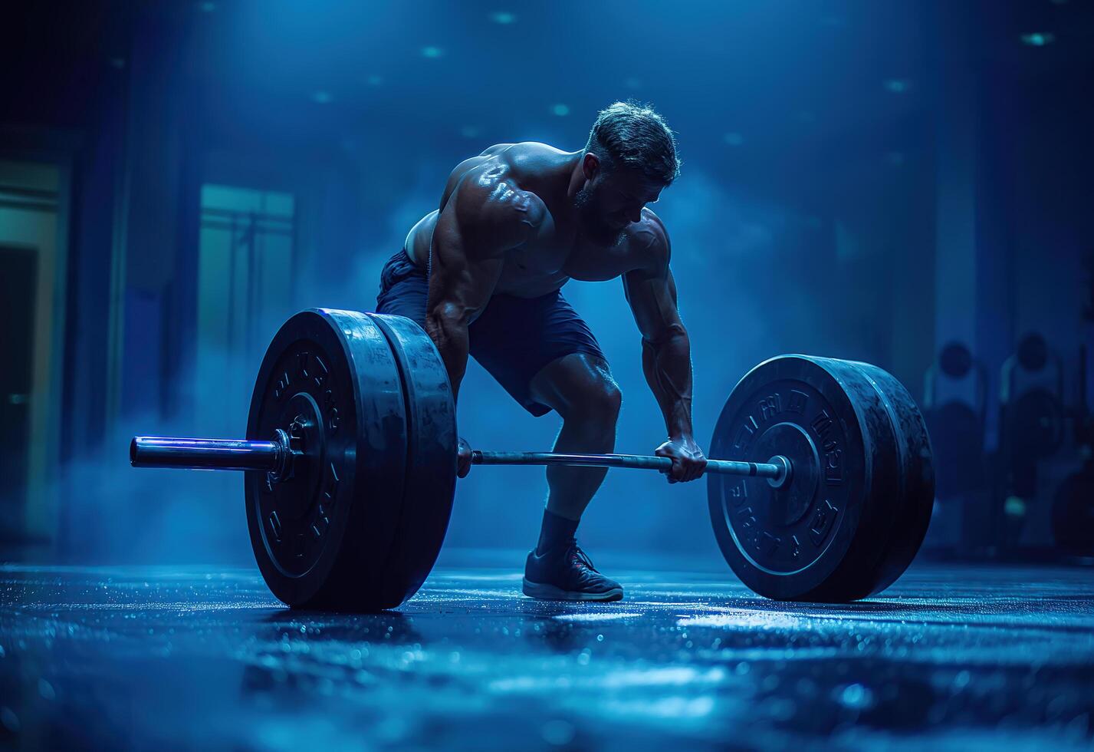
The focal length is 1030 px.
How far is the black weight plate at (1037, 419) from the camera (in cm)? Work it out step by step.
Edge pixels: (1034, 388), (1034, 460)
True size ≈ 36.8 cm
Size in pixels = 460 - 388 = 72 px
Distance from the camera = focal length × true size / size in pixels = 1030 × 36.8 / 72 = 526.4 cm
